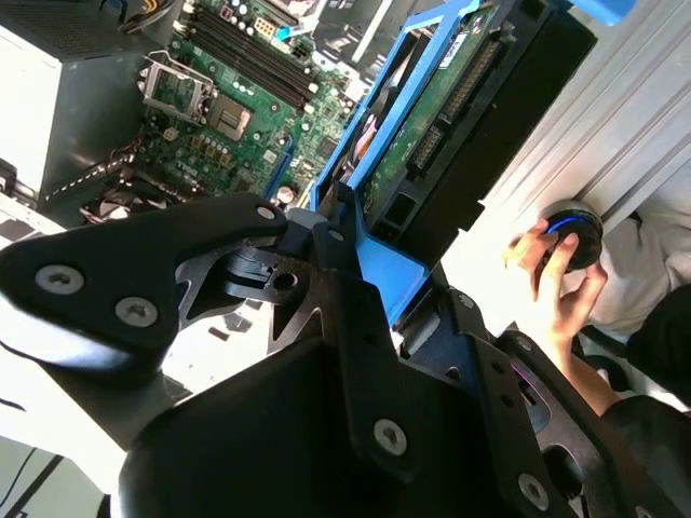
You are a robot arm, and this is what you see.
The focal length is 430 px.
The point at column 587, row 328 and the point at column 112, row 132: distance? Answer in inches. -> ~36.6 in
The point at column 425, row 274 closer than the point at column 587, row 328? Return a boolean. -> true
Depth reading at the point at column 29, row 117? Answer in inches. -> ~14.0 in
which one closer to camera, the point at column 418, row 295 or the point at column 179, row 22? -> the point at column 418, row 295
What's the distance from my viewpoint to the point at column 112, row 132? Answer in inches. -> ~17.8 in
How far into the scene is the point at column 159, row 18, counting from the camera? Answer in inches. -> ~17.1 in
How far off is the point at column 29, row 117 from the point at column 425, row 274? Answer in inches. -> ~15.1 in
